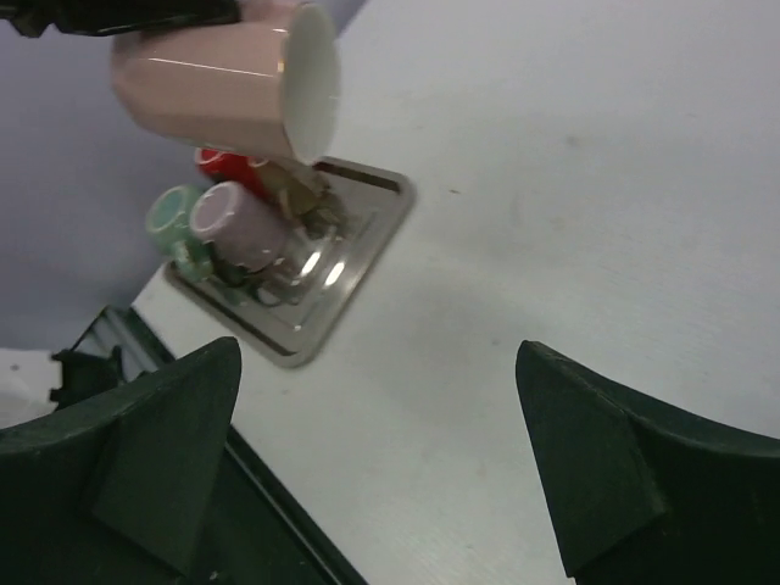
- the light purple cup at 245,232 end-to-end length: 11.7 centimeters
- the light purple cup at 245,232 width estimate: 8.2 centimeters
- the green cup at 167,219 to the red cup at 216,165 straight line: 9.5 centimeters
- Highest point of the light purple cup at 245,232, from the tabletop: 8.8 centimeters
